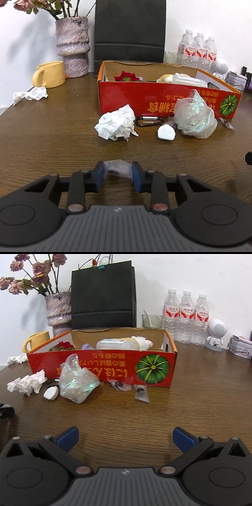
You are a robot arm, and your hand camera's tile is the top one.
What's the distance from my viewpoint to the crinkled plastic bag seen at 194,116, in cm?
I'd estimate 20.6 cm.
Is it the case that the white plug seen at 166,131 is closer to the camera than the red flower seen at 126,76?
Yes
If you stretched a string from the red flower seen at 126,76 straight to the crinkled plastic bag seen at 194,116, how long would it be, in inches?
The distance is about 6.8 in.
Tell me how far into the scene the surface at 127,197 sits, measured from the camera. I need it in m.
The surface at 127,197 sits about 0.141 m away.
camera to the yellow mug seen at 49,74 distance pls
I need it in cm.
The depth is 39.6 cm.
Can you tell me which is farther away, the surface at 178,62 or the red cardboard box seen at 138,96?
The surface at 178,62, I'd say.
